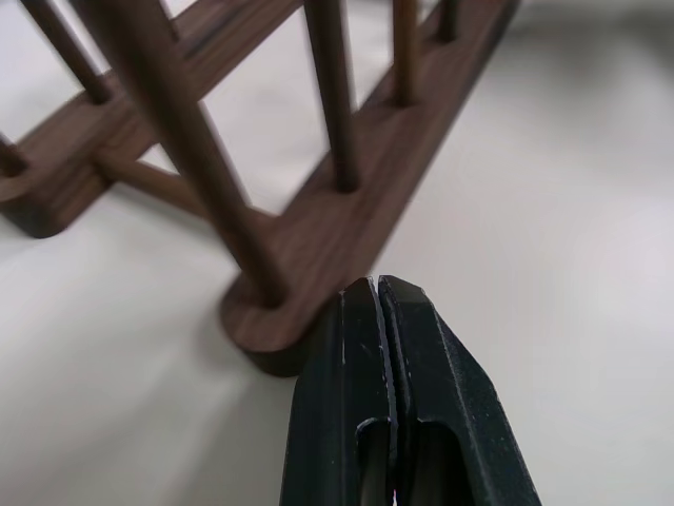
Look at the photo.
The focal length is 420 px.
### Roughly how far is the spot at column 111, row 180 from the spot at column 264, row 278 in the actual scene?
107 mm

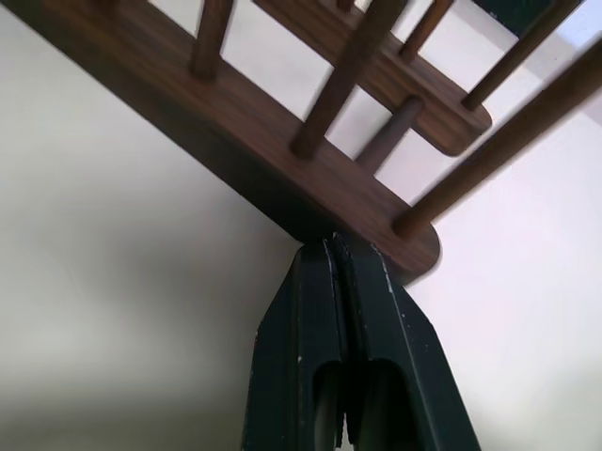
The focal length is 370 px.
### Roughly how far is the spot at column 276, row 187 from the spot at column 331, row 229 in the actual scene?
19 mm

